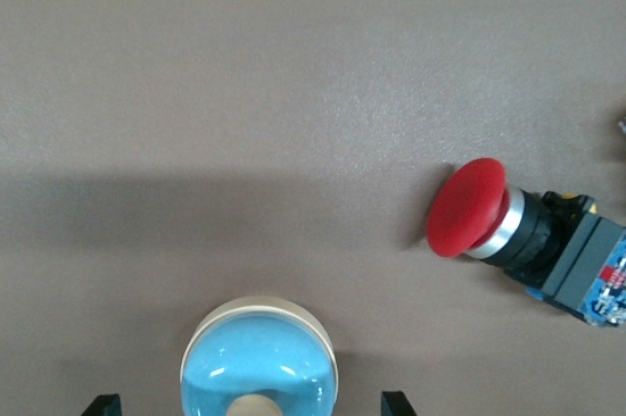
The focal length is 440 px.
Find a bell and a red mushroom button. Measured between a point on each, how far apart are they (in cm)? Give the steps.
Bell: at (258, 396), depth: about 14.7 cm
Red mushroom button: at (484, 210), depth: about 14.5 cm
Gap in the image plane: about 9.7 cm
Depth gap = 14.7 - 14.5 = 0.2 cm
Total distance = sqrt(gap in the image plane^2 + depth gap^2) = sqrt(9.7^2 + 0.2^2) = 9.7 cm
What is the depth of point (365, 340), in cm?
18.6
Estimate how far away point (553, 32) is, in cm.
16.5
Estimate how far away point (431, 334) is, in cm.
18.5
